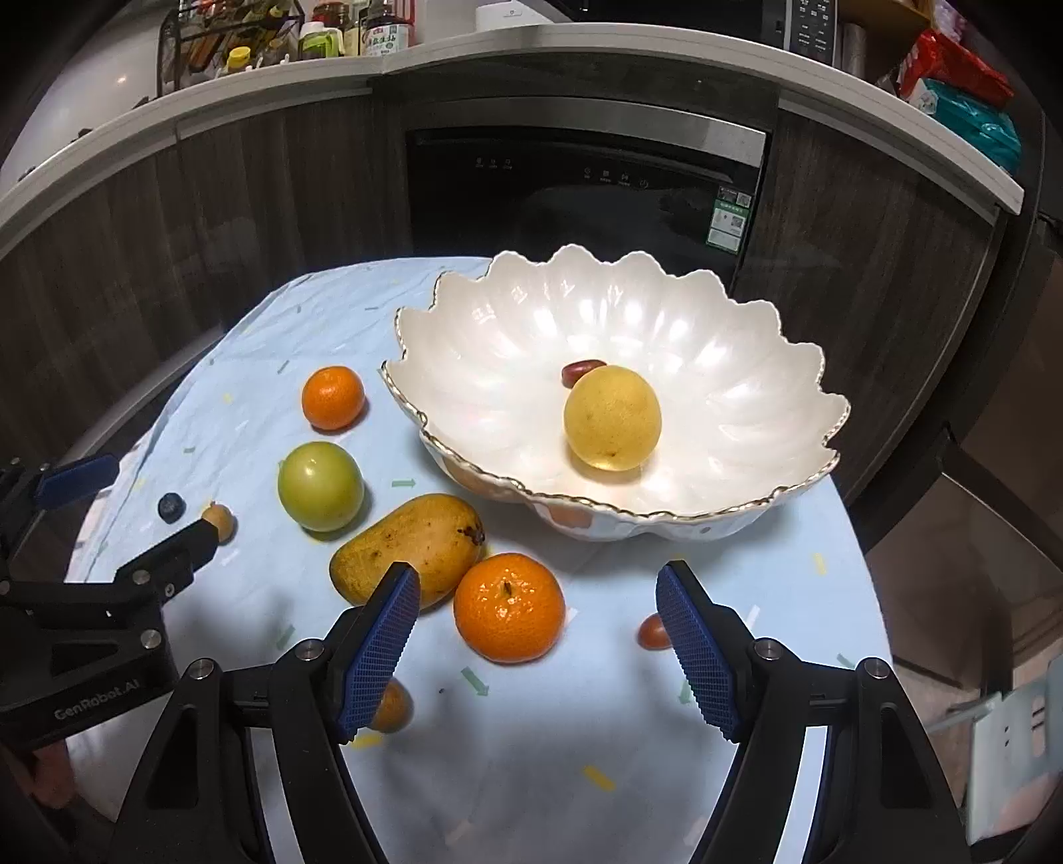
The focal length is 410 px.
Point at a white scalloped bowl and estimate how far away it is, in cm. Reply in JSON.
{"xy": [763, 504], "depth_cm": 13.8}
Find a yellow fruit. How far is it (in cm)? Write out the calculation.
Pixel: (612, 418)
Opposite edges: (611, 364), (611, 473)
Size in the image = 473 − 364 = 109 px
Real size ≈ 5.8 cm
Distance = focal length × real size / size in the image = 410 × 5.8 / 109 = 21.8 cm
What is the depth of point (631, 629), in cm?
17.6
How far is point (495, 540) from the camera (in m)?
0.209
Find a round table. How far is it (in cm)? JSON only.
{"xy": [531, 763], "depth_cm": 13.3}
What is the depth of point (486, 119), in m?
0.461
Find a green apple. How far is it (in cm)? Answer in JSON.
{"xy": [319, 487], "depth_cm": 18.1}
